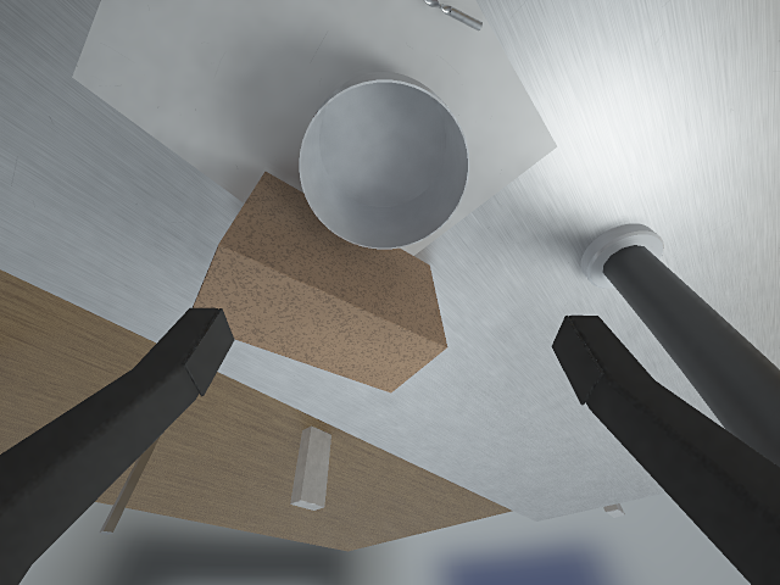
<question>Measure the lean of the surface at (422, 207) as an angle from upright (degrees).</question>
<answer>6</answer>
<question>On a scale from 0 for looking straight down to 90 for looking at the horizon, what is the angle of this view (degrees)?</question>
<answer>42</answer>
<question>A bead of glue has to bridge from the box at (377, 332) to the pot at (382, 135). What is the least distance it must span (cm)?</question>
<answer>1.7</answer>
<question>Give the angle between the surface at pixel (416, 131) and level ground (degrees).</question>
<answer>0</answer>
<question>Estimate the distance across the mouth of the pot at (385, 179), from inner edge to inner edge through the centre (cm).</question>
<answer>13.6</answer>
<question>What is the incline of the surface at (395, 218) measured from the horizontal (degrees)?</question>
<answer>84</answer>
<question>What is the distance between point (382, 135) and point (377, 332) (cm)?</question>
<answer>18.9</answer>
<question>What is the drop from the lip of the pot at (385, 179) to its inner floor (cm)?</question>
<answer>7.3</answer>
